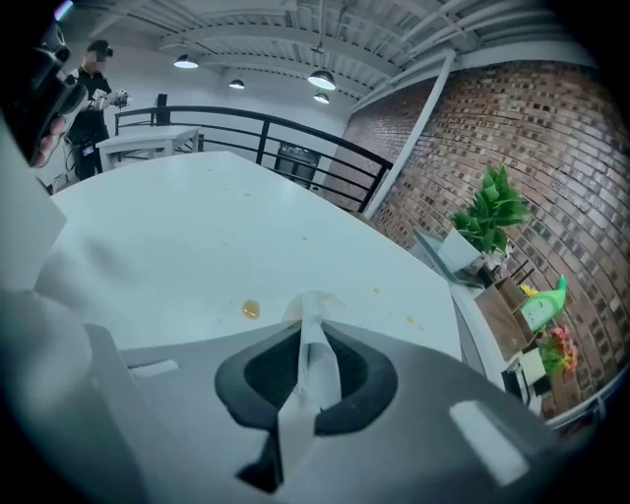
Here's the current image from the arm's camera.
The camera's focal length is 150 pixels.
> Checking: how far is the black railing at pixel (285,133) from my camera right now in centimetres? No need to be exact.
Maybe 452 centimeters.
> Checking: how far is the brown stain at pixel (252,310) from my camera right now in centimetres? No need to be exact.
Maybe 11 centimeters.
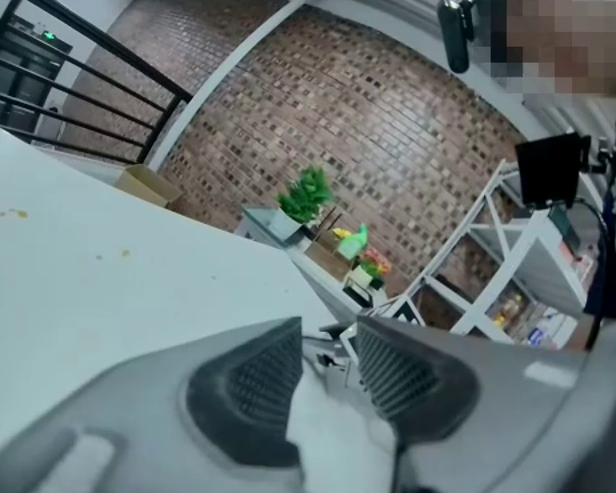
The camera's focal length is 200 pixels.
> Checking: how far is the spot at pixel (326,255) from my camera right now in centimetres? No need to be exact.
Maybe 77 centimeters.
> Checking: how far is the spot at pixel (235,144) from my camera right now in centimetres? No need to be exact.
Maybe 132 centimeters.
